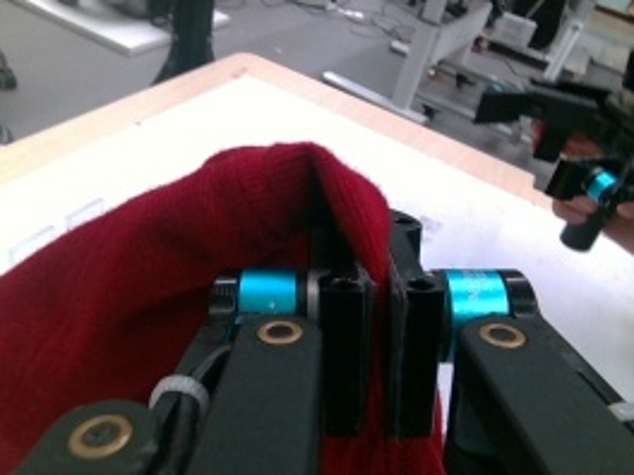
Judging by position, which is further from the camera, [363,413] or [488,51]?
[488,51]

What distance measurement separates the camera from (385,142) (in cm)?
60.7

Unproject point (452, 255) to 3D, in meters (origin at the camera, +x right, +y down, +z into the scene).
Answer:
(0.122, 0.016, 0.473)

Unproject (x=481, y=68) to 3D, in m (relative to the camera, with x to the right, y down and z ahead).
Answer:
(0.985, -1.017, 3.110)

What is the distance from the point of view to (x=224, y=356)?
0.075 m

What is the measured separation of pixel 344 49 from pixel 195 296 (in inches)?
111.52

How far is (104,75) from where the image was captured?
193.1 cm

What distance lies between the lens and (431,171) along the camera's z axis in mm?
581

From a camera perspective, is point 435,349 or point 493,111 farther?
point 493,111

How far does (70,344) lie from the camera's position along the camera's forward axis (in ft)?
0.368

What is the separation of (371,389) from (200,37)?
1.517m

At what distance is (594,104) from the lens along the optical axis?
34.2 cm

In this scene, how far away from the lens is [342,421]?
0.286 feet

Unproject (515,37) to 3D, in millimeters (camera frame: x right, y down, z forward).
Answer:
(1319, -1339, 3449)

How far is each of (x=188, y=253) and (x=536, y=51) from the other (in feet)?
12.692

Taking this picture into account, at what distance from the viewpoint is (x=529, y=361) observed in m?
0.067

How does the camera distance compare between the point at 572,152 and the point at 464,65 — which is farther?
the point at 464,65

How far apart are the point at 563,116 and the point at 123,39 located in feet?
7.107

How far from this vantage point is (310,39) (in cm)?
276.0

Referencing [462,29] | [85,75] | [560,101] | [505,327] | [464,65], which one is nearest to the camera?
[505,327]

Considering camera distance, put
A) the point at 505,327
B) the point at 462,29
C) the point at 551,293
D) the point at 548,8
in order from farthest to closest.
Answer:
the point at 548,8, the point at 462,29, the point at 551,293, the point at 505,327

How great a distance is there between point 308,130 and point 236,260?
0.501m

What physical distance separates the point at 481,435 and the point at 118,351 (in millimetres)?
79
